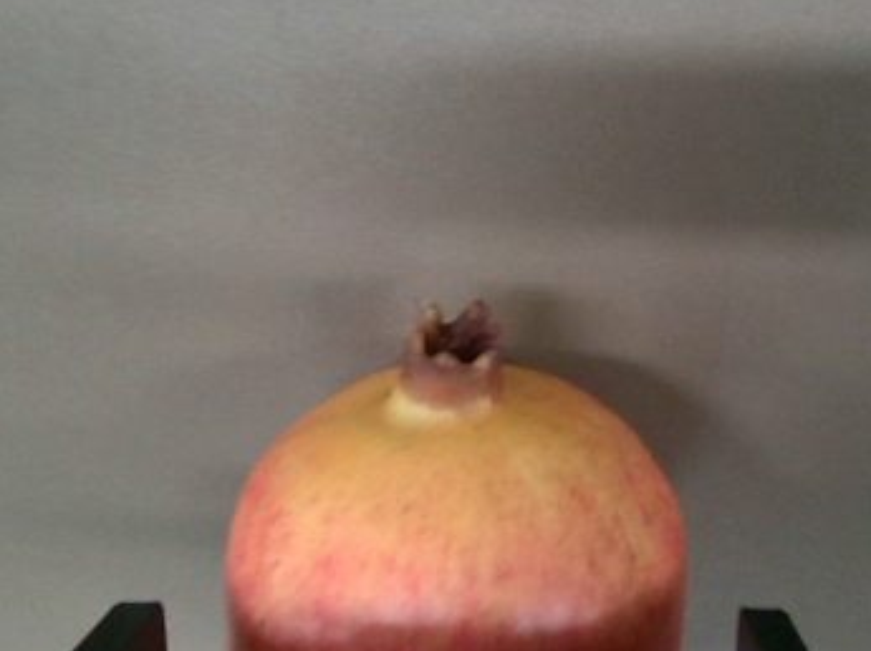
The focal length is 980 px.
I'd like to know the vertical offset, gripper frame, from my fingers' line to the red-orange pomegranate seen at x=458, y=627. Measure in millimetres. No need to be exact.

Target offset 18 millimetres up.

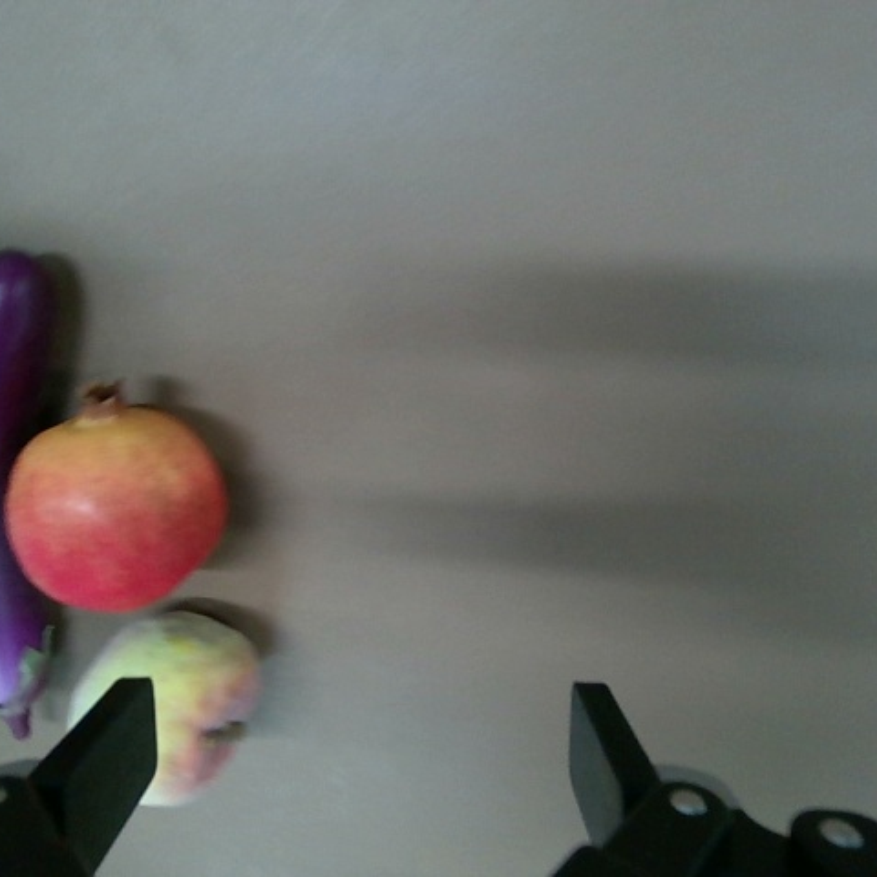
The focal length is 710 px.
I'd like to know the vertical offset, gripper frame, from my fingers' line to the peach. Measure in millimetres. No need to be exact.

Target offset 60 millimetres down.

